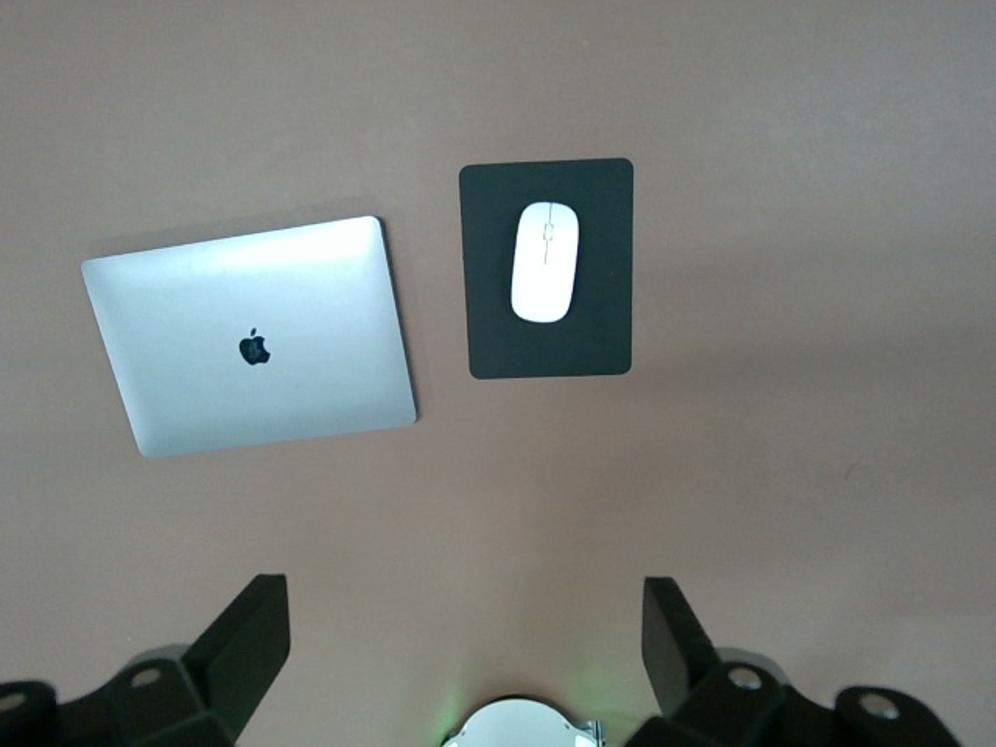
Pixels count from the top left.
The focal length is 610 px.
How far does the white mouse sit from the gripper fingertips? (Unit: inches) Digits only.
17.2
